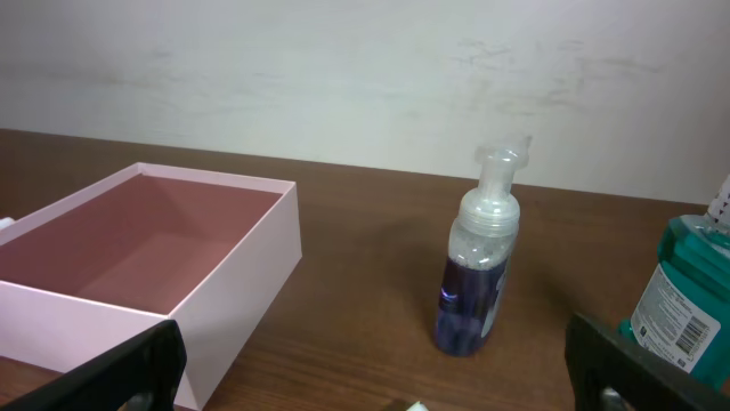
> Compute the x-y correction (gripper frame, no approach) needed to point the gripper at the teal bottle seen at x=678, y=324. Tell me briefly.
It's 199 mm to the right and 94 mm down.
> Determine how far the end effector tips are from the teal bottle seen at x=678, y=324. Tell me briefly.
Looks like 245 mm.
